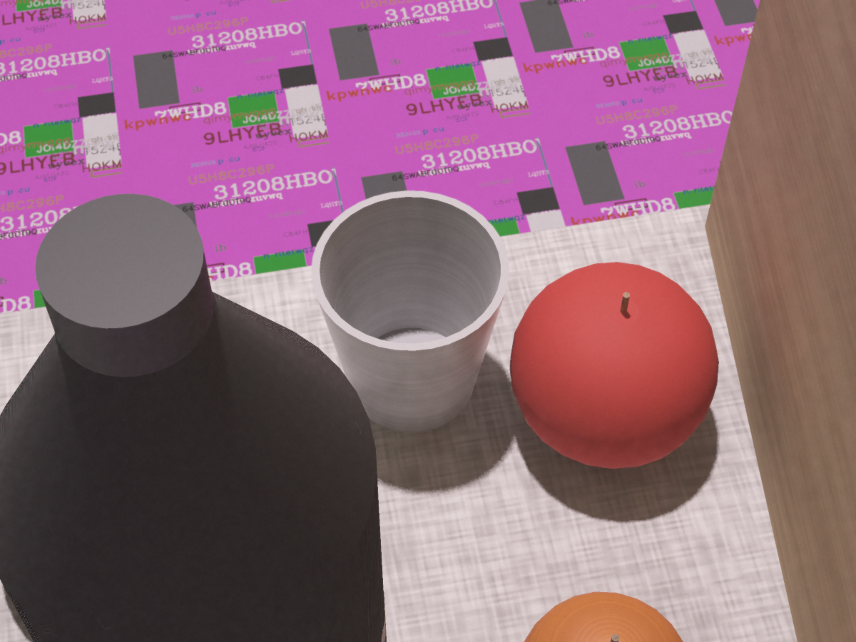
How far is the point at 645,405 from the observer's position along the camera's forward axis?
55.3 cm

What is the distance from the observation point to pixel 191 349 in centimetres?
28.4

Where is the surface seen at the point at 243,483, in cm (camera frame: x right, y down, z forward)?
(-3.6, 3.2, 30.5)

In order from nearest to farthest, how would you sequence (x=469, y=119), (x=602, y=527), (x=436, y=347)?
(x=436, y=347), (x=602, y=527), (x=469, y=119)

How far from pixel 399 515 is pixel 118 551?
29.5 cm

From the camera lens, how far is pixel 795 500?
21.92 inches

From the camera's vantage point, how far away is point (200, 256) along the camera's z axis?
0.277m

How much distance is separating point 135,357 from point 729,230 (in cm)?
39.7

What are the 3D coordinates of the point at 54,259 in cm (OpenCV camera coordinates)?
(-6.7, -1.1, 27.7)

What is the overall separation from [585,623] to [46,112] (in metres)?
1.144

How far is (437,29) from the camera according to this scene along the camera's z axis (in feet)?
5.222

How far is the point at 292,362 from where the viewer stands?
1.062ft

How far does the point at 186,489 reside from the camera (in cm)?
29.9

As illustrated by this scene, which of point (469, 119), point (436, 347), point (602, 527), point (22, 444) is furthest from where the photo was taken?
point (469, 119)

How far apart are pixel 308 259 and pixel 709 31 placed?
1.624 ft

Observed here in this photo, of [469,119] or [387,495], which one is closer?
[387,495]

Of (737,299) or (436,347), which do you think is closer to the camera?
(436,347)

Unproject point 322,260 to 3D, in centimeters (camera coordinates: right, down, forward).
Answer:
(-3.9, -2.2, 57.0)

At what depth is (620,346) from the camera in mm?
553

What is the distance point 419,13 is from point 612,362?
1106 mm

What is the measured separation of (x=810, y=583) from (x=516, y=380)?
12.8 centimetres

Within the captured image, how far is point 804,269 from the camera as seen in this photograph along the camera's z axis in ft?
1.727
